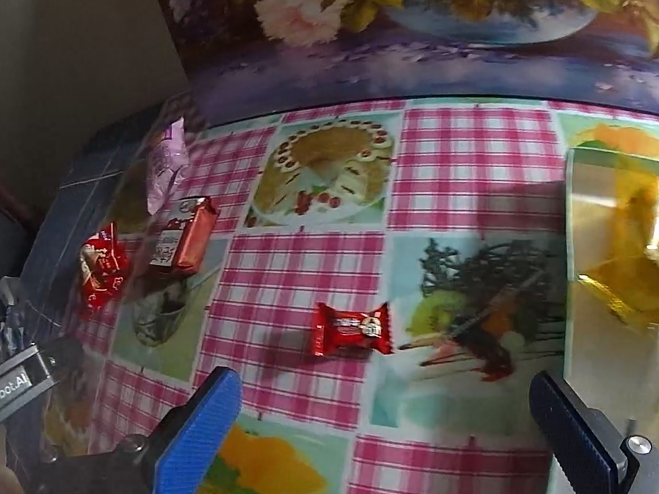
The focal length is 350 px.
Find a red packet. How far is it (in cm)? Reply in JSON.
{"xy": [103, 268], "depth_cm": 23.6}
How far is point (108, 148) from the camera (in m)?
0.433
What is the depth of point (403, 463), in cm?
16.0
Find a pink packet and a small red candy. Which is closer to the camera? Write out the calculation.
Pink packet: pixel (167, 162), depth: about 27.7 cm
Small red candy: pixel (351, 330), depth: about 18.1 cm
Comparison: 18.1 < 27.7
Answer: small red candy
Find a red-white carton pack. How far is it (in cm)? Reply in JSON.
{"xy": [183, 237], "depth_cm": 23.5}
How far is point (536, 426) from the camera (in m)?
0.153
